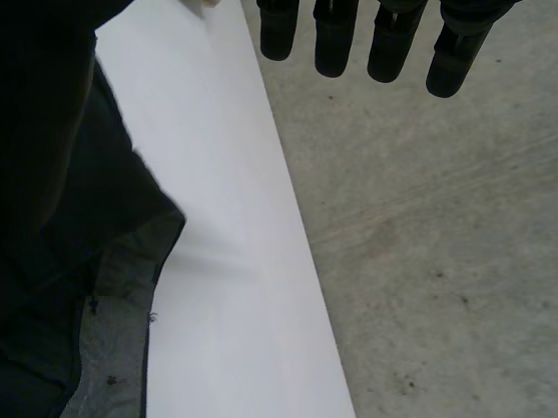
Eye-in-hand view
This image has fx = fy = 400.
How far does the camera sit from point (488, 334)? In inches, please. Use a full sentence.
Measured from the camera, point (488, 334) is 18.0 inches away.

Is point (198, 137) in excess of 20 inches from the lens?
No

Which is more close to camera, point (430, 211) or point (301, 100)? Use a full sentence.
Looking at point (430, 211) and point (301, 100), what sits nearer the lens is point (430, 211).

Distance of point (137, 60) from the lens? In inches, please. Use a full sentence.
The z-distance from the camera to point (137, 60) is 13.8 inches.

